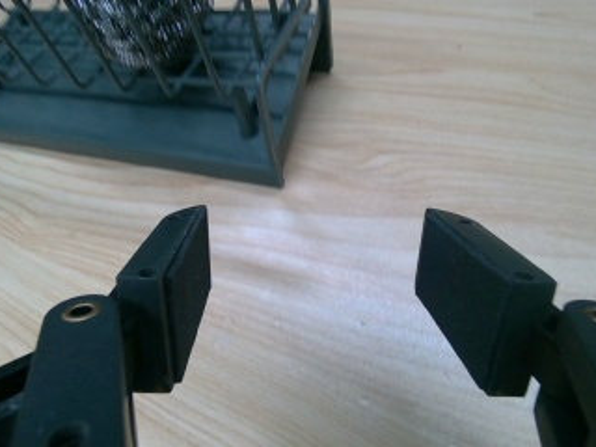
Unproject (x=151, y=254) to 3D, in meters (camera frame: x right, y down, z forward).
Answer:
(-0.029, 0.006, 0.078)

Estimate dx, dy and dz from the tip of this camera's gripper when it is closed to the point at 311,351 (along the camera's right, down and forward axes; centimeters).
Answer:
(0.1, 4.1, 3.9)

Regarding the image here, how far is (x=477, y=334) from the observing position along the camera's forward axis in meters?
0.081

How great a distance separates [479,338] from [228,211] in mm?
137

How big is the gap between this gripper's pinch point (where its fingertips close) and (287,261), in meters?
0.063

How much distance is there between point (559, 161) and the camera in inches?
7.22

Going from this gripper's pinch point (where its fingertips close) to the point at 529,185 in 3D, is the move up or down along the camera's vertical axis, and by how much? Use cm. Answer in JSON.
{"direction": "up", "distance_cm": 2.3}

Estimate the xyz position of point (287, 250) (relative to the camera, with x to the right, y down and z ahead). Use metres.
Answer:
(-0.005, 0.012, 0.178)

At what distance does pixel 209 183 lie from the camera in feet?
0.679

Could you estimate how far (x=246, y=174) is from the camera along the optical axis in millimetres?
197

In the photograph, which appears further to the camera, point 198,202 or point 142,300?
point 198,202

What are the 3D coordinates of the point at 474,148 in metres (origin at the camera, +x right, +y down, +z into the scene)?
(0.083, -0.036, 0.195)

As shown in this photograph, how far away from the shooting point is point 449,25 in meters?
0.252

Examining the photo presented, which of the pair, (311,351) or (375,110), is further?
(375,110)

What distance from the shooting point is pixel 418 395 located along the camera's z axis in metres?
0.139

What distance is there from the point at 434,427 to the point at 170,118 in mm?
184

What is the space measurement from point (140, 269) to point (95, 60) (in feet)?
0.723

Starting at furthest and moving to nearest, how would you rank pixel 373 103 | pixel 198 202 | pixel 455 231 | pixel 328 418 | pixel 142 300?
pixel 373 103, pixel 198 202, pixel 328 418, pixel 455 231, pixel 142 300

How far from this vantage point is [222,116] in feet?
0.668

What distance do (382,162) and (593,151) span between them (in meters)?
0.091

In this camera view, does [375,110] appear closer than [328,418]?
No

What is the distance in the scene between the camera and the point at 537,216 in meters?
0.170

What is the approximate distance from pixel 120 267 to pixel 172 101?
0.092 meters

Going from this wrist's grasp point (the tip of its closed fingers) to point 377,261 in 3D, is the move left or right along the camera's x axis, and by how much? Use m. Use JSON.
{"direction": "right", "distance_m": 0.028}

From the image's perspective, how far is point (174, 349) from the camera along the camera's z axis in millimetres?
75

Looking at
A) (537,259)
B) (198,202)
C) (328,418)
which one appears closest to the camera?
(328,418)

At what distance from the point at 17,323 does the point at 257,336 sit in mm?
113
